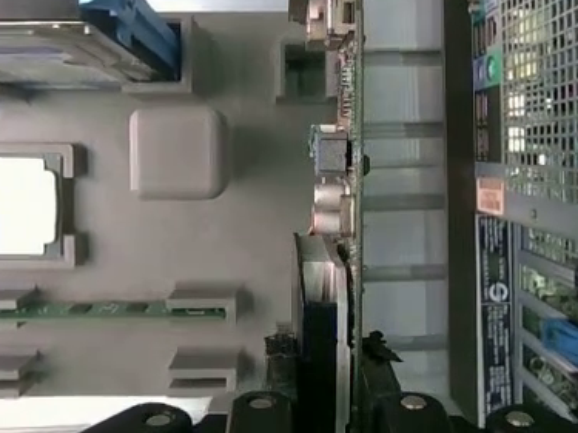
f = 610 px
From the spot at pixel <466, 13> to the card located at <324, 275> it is 8.8 inches.
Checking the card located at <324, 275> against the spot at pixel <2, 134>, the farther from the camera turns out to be the spot at pixel <2, 134>.
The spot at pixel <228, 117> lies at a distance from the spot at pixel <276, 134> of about 1.1 inches.
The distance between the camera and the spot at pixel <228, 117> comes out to 13.0 inches.
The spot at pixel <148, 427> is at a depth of 3.9 inches.
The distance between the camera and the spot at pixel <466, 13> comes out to 12.2 inches.
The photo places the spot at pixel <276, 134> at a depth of 13.0 inches.
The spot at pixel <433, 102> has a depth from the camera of 13.1 inches.
